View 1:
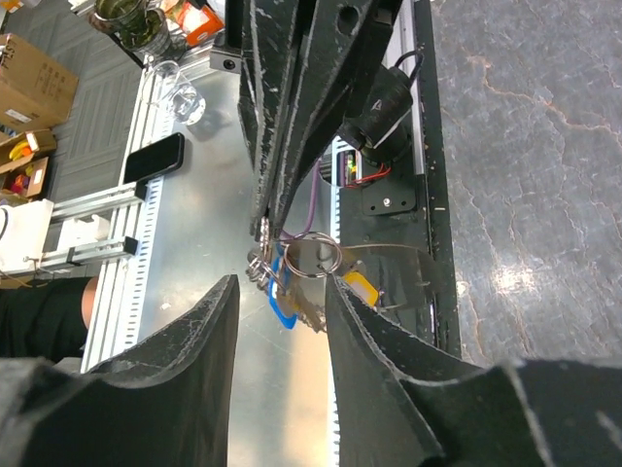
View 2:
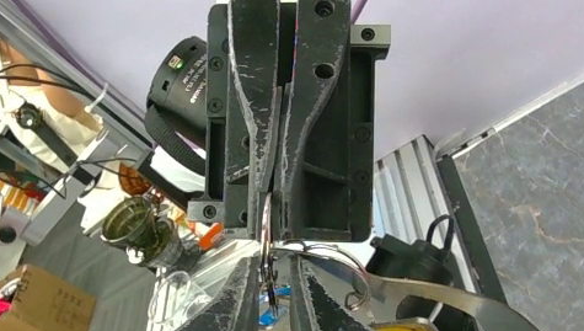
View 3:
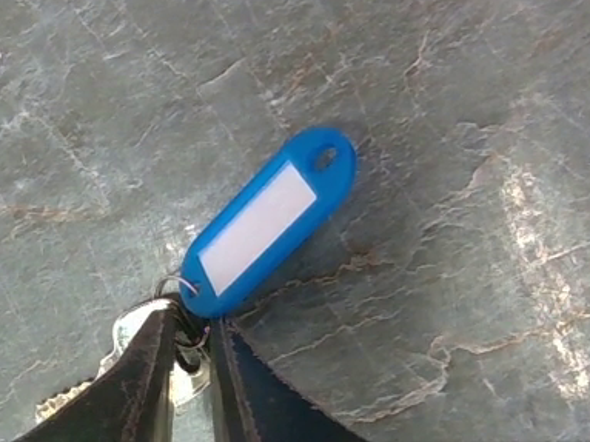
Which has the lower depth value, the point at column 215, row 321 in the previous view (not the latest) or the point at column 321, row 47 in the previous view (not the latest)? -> the point at column 215, row 321 in the previous view (not the latest)
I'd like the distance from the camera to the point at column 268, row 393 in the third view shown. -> 9.6 cm
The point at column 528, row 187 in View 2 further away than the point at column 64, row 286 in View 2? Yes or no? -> no
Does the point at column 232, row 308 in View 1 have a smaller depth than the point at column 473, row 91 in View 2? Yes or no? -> yes
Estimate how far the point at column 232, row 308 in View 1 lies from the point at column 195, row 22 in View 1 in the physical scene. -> 85.7 cm
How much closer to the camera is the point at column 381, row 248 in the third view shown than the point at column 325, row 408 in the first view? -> 35.7 cm
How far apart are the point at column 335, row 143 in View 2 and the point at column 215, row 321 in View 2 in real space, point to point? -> 13.2 cm
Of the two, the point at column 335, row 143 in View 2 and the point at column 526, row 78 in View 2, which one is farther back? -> the point at column 526, row 78 in View 2
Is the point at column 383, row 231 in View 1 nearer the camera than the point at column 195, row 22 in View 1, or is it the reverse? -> the point at column 383, row 231 in View 1
